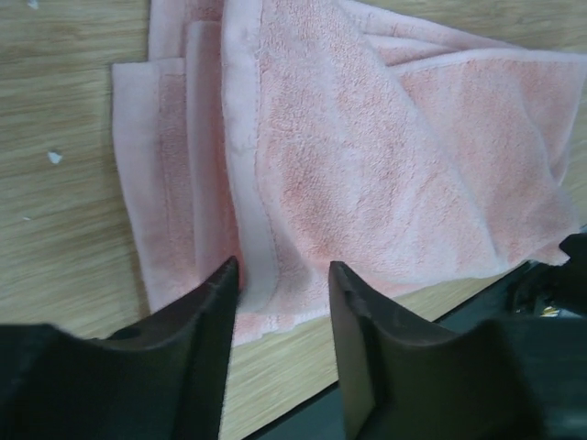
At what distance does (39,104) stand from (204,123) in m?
0.06

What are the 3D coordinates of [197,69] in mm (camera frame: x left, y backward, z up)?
(42, -156, 67)

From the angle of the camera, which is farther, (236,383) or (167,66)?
(236,383)

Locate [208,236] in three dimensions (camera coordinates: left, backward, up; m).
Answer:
(0.041, -0.174, -0.007)

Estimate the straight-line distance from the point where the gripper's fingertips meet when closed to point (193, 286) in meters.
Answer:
0.07

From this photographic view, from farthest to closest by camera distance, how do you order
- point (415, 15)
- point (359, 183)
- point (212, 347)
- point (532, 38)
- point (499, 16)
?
point (532, 38), point (499, 16), point (415, 15), point (359, 183), point (212, 347)

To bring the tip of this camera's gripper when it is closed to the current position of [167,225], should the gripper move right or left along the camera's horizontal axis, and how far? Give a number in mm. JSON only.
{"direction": "left", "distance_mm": 58}

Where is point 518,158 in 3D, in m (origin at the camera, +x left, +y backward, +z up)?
(-0.169, -0.269, 0.048)

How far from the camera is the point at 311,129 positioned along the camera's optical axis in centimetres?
16.8

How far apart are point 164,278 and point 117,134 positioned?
0.236ft

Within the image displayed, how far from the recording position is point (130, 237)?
169 millimetres

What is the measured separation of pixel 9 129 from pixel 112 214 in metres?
0.05

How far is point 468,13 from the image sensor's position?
0.24 m

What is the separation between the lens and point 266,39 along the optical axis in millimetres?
147

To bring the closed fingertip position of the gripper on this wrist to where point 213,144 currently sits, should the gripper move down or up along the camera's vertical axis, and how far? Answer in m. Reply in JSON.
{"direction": "up", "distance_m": 0.054}

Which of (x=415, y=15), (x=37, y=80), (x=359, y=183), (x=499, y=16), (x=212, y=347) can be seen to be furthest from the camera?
(x=499, y=16)

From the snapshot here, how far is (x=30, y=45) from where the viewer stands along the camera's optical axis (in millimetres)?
129

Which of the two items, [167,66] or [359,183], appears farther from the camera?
[359,183]

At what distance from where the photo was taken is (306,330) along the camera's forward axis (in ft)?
0.82

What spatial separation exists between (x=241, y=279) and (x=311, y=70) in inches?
3.87

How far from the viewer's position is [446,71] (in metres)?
0.22

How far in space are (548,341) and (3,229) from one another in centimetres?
17.7

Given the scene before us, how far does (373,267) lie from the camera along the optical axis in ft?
0.68

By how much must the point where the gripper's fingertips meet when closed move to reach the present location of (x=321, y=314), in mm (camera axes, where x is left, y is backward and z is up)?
(-22, -95, -45)

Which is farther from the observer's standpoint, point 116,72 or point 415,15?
point 415,15

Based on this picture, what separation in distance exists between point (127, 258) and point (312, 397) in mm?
183

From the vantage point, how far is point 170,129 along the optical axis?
0.16 m
